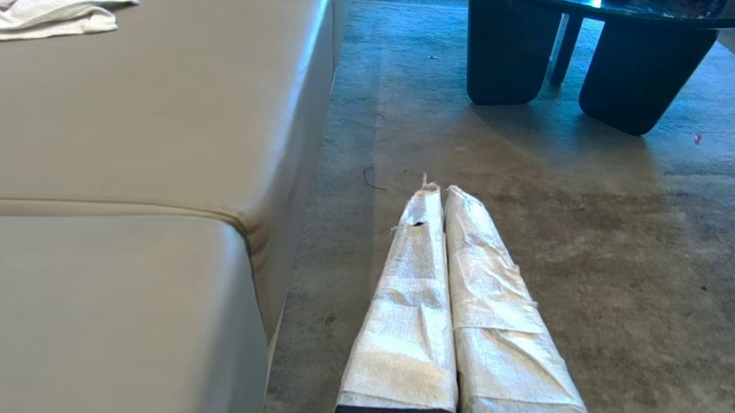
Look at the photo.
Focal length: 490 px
point (182, 154)/point (405, 43) closer to camera	point (182, 154)
straight-line distance point (289, 395) to point (146, 411)	50.9 cm
distance camera to point (146, 411)	31.7 cm
point (198, 131) z distance from camera	58.0 cm
more distant: point (148, 315) or point (289, 395)	point (289, 395)
est. distance point (148, 315) to point (198, 131)	26.7 cm
